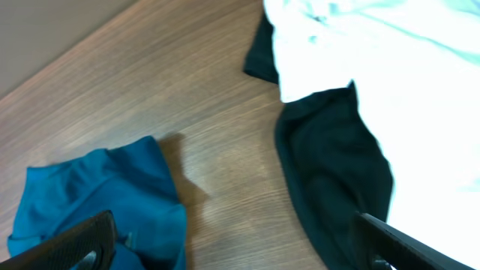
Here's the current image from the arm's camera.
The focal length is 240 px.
finger-to-blue garment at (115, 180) gap:
23.9 centimeters.
the white cloth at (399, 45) gripper-relative location:
15.1 centimeters to the right, 5.3 centimeters up, 17.1 centimeters forward.
